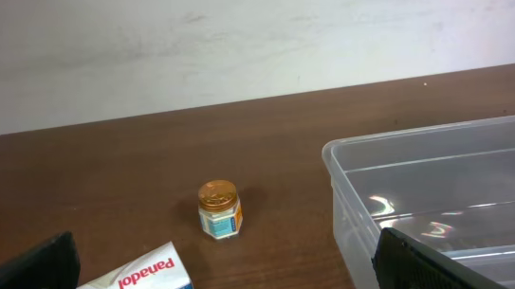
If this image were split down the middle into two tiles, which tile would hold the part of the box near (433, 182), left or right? Right.
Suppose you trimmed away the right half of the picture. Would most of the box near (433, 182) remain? No.
